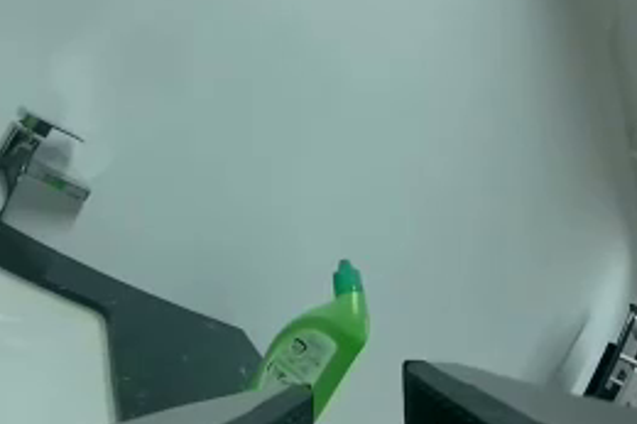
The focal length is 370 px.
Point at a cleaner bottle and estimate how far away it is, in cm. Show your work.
Location: (317, 344)
Edge pixels: (293, 321), (353, 359)
Span in pixels = sqrt((353 - 293)^2 + (359 - 321)^2) = 71 px
True span: about 7.3 cm
Depth = focal length * true span / span in pixels = 370 * 7.3 / 71 = 38.0 cm
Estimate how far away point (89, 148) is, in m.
0.495
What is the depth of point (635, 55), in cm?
176.4
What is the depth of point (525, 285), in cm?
151.0
